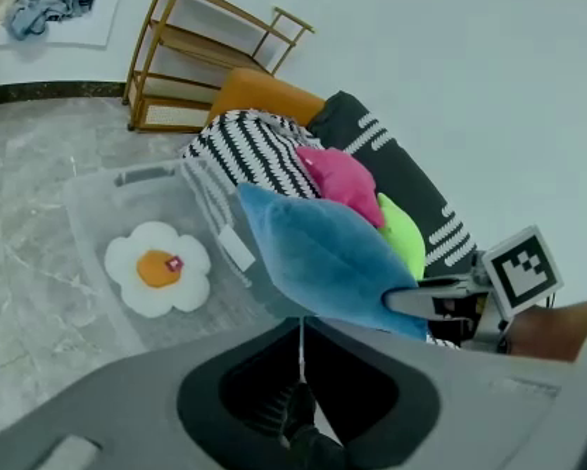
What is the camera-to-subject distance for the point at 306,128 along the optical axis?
101.5 cm

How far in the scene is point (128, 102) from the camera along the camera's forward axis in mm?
858

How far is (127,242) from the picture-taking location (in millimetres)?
578

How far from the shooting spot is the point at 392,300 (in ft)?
0.743

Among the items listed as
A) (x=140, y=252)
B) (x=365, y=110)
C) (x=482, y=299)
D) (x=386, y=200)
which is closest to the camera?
(x=482, y=299)

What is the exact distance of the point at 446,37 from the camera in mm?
613

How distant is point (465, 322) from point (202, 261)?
0.730 meters

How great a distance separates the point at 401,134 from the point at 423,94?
0.740 ft

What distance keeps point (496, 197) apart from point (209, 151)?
1258mm

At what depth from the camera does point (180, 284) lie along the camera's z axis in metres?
0.633

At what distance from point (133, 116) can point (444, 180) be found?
1512 mm

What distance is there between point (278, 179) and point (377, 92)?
794mm

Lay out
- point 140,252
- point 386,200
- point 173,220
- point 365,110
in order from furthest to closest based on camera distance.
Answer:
point 365,110 > point 386,200 > point 173,220 > point 140,252

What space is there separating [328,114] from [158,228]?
0.939 metres

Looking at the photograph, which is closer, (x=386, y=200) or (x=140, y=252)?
(x=140, y=252)

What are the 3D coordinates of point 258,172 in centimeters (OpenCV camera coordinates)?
(-11.1, -19.4, 63.9)

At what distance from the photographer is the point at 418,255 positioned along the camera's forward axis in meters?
0.704

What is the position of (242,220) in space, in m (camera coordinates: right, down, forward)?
(-0.158, -0.045, 0.653)

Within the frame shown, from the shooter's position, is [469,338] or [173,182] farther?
[173,182]

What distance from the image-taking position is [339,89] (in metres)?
1.020

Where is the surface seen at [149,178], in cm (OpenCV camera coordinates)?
(-40.1, -15.0, 51.9)

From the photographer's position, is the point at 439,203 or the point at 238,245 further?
the point at 439,203

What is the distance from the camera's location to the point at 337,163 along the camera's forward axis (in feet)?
2.139
